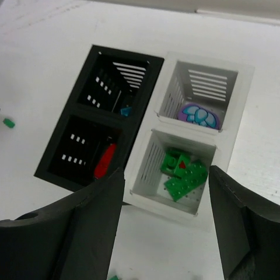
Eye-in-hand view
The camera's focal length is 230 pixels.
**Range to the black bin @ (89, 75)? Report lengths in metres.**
approximately 0.302 metres

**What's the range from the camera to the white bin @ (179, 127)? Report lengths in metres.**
approximately 0.257 metres

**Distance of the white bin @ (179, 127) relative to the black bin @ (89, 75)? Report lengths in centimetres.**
approximately 14.5 centimetres

